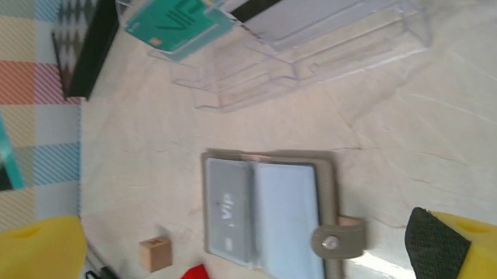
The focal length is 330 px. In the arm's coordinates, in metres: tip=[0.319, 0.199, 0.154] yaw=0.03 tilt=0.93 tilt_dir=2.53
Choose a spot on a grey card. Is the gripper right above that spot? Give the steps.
Grey card: pixel (230, 219)
Spot straight below the gripper: (427, 172)
Error right in the image ≈ -0.167 m
Error up in the image ≈ -0.060 m
Image right, in the arm's axes = (cos(yaw), sin(yaw)) = (cos(0.03), sin(0.03)) = (1.000, 0.030)
Image up, in the arm's axes = (-sin(yaw), cos(yaw)) = (-0.030, 1.000)
Move = error right * image right + error up * image up = -0.167 * (1.000, 0.030) + (-0.060) * (-0.030, 1.000) = (-0.165, -0.065) m
Goal = tip + move = (0.319, 0.199) + (-0.165, -0.065) = (0.154, 0.134) m
Distance to move = sqrt((-0.165)^2 + (-0.065)^2) = 0.177 m
Lined up (within 0.02 m)? 0.177 >= 0.02, so no
